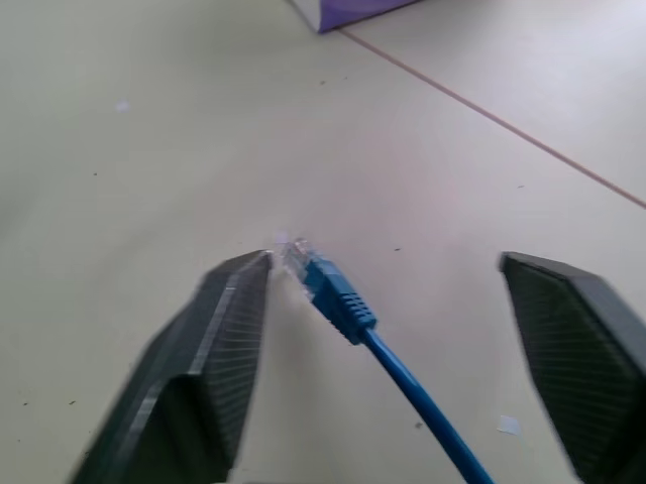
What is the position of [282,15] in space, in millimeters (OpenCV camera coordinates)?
(-18, -114, 199)

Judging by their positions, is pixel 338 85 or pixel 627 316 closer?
pixel 627 316

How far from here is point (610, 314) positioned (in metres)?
0.065

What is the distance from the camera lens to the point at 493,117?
0.166 metres

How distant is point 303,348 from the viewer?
0.348 ft

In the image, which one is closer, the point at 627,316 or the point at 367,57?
the point at 627,316

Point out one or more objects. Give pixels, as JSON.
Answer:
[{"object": "pale table", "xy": [151, 121]}, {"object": "thin bright blue Ethernet cable", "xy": [405, 383]}]

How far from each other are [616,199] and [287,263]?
12.4 centimetres

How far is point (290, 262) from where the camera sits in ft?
0.400

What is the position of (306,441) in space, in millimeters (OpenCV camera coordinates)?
(-3, 44, 88)

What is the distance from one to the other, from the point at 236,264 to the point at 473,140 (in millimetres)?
118

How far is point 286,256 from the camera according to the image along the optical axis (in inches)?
4.91

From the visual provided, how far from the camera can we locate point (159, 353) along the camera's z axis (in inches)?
2.39

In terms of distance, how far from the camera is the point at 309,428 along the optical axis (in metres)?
0.090

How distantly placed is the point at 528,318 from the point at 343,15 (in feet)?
0.550

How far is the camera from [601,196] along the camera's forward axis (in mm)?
145

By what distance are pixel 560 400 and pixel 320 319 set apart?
0.060 meters
